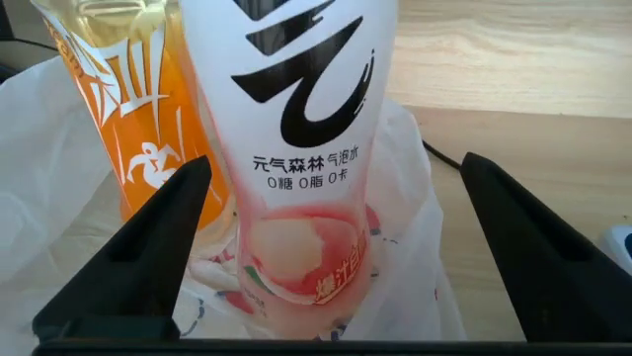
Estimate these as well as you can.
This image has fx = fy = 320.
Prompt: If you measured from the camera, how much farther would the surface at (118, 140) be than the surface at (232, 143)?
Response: 7.2 cm.

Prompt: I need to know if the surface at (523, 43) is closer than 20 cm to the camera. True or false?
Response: False.

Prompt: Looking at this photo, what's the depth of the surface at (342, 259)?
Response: 13.0 cm.

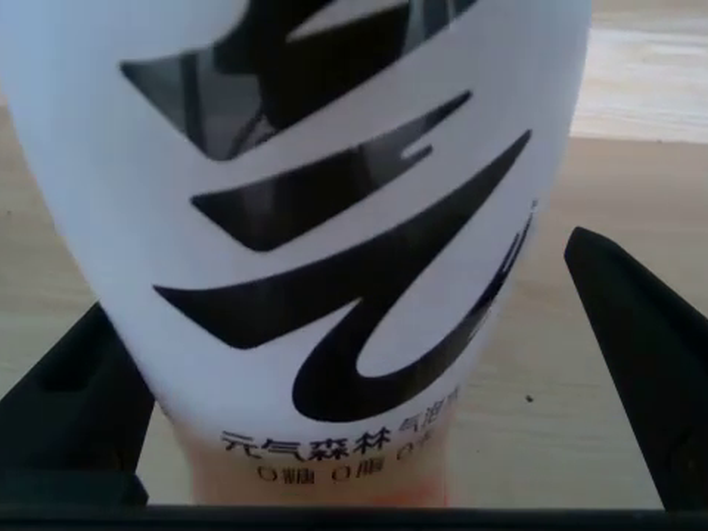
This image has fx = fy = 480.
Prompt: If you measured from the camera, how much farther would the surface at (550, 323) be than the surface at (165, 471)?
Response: 6.4 cm.

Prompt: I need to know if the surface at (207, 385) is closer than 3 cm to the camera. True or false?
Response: False.

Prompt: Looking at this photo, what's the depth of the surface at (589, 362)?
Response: 21.6 cm.

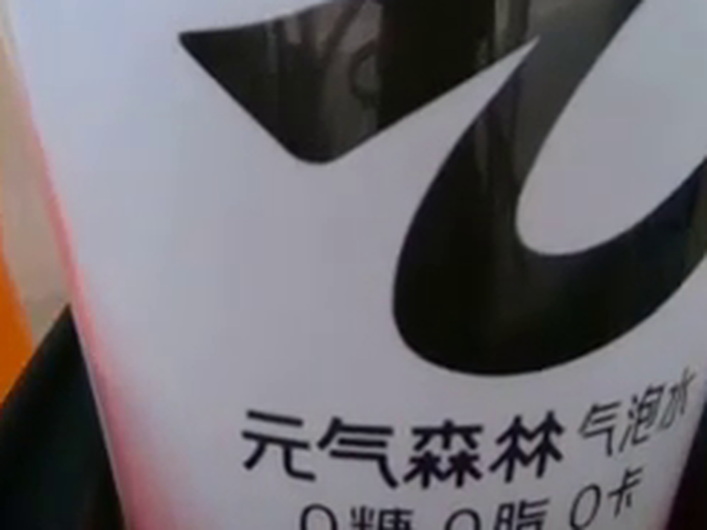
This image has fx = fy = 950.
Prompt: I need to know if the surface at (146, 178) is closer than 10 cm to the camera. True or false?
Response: True.

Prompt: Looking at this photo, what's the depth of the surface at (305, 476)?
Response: 7.2 cm.

